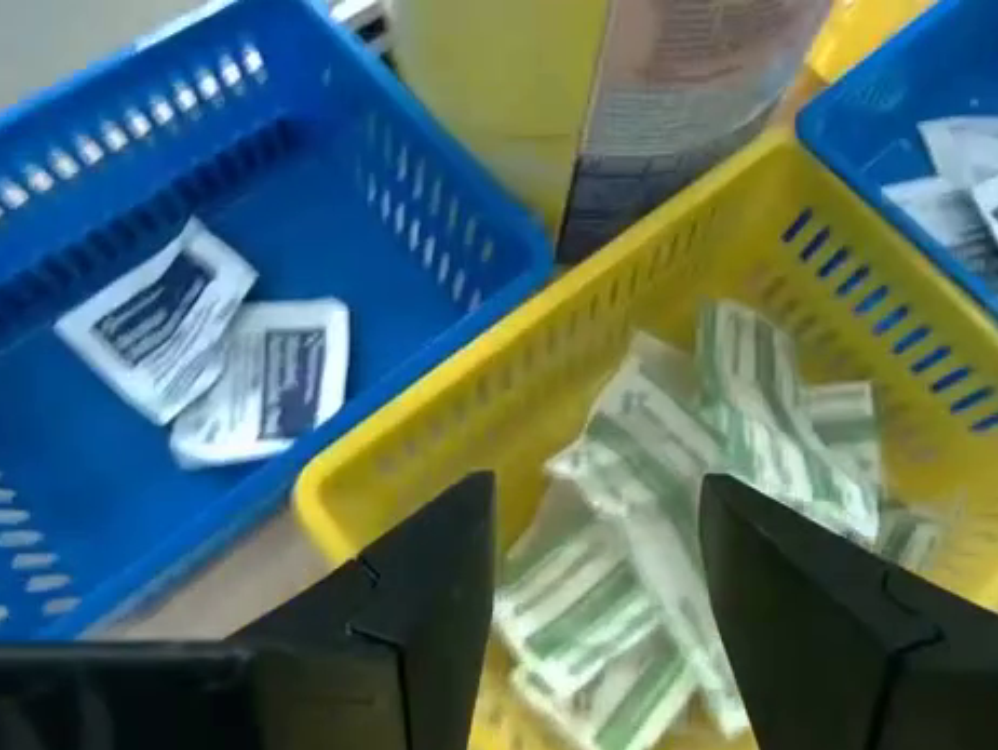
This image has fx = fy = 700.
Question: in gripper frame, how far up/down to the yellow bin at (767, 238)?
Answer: 2.9 cm up

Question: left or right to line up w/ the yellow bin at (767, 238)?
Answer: right

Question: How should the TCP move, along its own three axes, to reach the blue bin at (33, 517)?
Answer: 14.5 cm left; 3.8 cm down; 6.4 cm forward

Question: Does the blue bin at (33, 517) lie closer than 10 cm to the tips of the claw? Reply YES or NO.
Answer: NO

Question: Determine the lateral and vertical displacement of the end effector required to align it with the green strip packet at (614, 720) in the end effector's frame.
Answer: 0.7 cm right; 6.8 cm down

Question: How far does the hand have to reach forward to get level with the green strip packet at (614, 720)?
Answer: 2.7 cm

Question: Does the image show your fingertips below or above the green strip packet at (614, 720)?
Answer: above

